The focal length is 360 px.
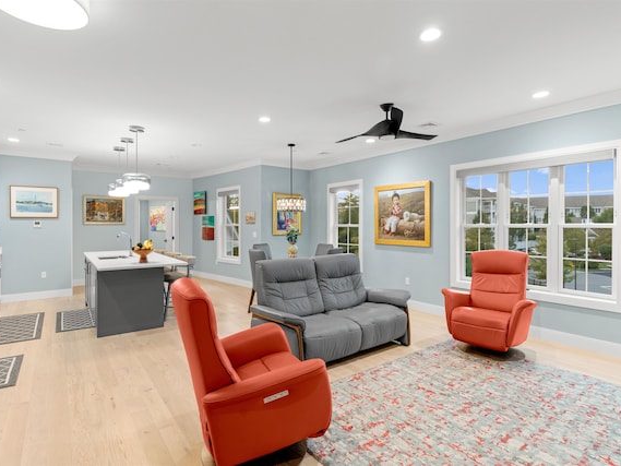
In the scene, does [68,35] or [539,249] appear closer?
[68,35]

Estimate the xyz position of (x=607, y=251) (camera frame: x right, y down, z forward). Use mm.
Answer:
(3208, 201, 3985)

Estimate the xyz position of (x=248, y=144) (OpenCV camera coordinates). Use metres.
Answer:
(-1.05, -1.49, 6.00)

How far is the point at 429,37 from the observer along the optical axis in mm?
2613

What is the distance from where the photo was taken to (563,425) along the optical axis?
2.50 meters

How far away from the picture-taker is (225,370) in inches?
71.4

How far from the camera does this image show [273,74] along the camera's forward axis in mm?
3221

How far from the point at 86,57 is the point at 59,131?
110 inches

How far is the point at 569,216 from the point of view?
168 inches

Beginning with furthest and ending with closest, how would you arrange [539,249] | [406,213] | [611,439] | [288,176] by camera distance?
[288,176], [406,213], [539,249], [611,439]

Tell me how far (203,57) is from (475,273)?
3640mm

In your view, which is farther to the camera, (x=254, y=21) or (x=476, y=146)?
(x=476, y=146)

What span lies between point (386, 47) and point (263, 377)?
2.48m

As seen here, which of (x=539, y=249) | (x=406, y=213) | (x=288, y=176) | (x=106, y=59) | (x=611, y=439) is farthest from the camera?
(x=288, y=176)

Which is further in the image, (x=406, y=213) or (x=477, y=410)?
(x=406, y=213)

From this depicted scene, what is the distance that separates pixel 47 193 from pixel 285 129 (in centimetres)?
463

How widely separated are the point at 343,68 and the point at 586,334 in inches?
151

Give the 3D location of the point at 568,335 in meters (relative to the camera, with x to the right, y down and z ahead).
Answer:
(2.91, 1.16, 4.16)

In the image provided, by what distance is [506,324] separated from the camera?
356 cm

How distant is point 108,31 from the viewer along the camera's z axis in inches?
95.6

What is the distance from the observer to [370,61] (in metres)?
2.99

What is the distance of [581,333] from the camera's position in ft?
13.3

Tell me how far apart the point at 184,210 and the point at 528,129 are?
769 cm
